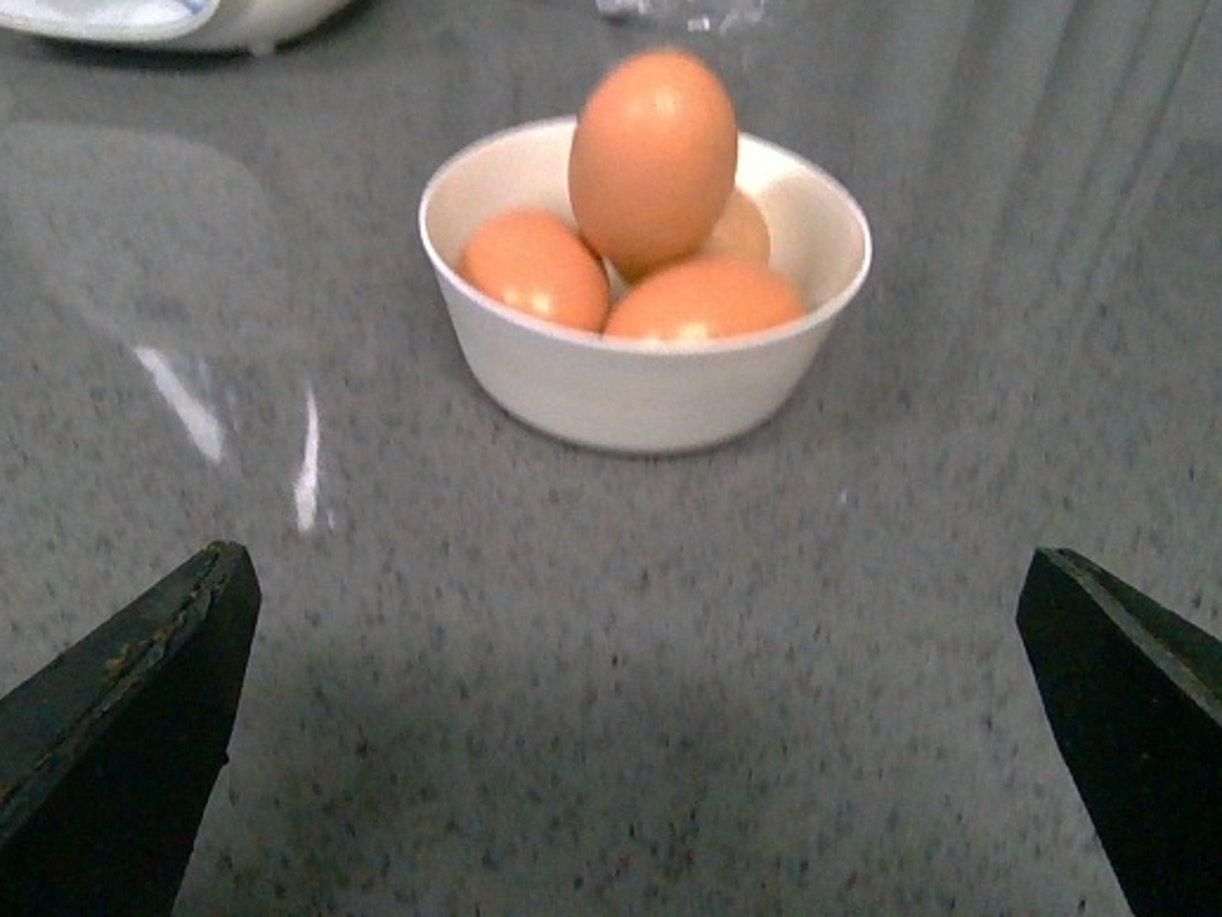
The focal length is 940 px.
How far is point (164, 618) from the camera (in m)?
0.083
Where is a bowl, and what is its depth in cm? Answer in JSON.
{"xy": [615, 395], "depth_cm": 22.3}
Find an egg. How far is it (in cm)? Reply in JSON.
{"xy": [655, 126], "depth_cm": 22.6}
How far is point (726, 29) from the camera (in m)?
0.505
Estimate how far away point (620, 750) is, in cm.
18.3
